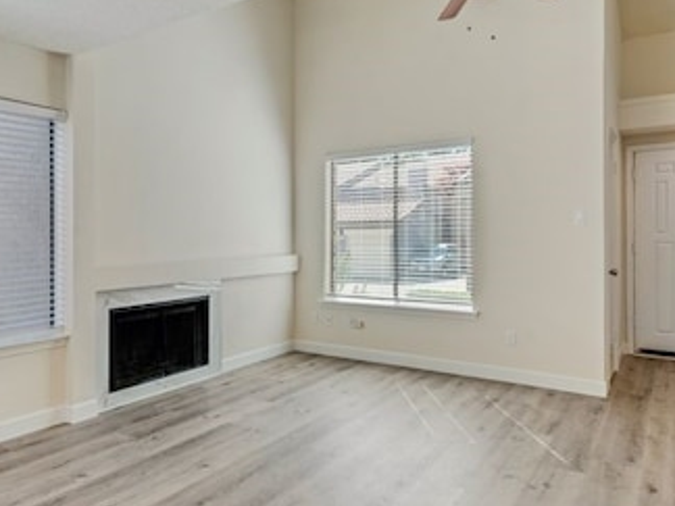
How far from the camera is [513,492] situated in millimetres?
2808

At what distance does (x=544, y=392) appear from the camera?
14.9ft

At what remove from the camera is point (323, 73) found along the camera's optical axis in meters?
5.69

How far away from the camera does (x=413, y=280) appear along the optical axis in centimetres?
532

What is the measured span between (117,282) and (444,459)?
2.45 m

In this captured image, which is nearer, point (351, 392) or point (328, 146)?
point (351, 392)

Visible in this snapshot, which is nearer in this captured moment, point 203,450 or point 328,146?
point 203,450

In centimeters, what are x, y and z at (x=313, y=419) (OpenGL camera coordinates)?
(-18, -111, -381)

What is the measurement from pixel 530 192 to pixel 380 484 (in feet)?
9.13

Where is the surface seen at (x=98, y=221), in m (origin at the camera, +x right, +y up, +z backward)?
(-1.68, 0.22, -3.84)

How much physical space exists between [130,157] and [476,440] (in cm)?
304

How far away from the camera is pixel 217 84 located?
16.0 feet

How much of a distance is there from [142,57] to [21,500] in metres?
3.04

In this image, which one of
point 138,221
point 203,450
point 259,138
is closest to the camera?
point 203,450

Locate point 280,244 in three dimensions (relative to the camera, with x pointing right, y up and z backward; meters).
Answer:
(-0.60, 0.09, -5.69)

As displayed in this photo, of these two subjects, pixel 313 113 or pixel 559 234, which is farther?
pixel 313 113

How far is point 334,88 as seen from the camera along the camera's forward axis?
5638mm

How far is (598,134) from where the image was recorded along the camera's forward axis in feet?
14.3

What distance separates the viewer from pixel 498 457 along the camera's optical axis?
10.6 feet

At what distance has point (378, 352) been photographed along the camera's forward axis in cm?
544

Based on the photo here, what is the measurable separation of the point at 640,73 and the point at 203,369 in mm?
5041

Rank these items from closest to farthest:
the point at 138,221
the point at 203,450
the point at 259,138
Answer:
the point at 203,450 < the point at 138,221 < the point at 259,138

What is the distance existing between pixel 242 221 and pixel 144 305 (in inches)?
52.8
